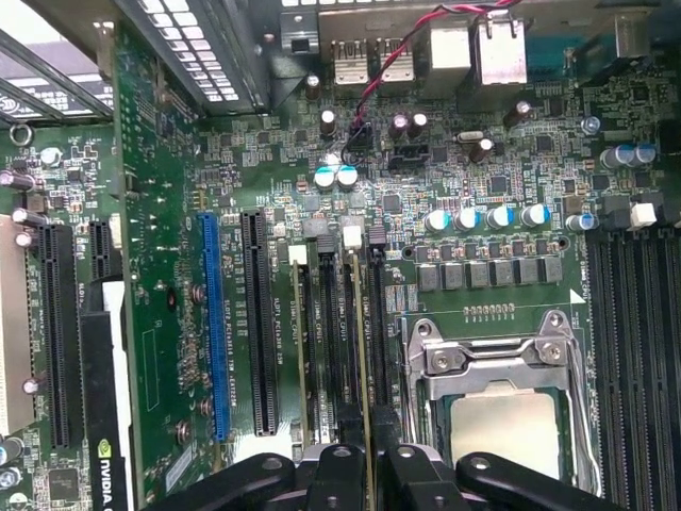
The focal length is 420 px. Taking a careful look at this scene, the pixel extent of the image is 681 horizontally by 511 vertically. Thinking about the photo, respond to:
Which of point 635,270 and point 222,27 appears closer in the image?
point 222,27

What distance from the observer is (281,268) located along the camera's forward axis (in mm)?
176

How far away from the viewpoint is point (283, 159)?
0.583 feet

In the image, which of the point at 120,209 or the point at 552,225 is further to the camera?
the point at 552,225

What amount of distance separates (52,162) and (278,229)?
0.325 feet

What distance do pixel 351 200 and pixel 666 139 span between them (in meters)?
0.14

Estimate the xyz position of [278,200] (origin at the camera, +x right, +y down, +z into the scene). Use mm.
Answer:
(-26, -25, 177)

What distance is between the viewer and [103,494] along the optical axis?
10.6 centimetres

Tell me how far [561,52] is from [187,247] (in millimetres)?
168

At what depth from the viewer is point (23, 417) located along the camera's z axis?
0.17 m

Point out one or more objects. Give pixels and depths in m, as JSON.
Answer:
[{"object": "processor socket", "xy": [500, 416], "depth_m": 0.170}]

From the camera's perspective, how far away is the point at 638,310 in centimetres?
17.6

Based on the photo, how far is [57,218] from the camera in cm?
17.6

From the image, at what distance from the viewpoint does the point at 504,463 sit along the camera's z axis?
0.11m

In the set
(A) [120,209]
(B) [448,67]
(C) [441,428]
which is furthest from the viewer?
(C) [441,428]

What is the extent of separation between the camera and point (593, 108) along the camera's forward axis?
180mm

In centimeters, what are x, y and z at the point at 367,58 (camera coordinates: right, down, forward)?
(1.1, -7.9, 16.3)
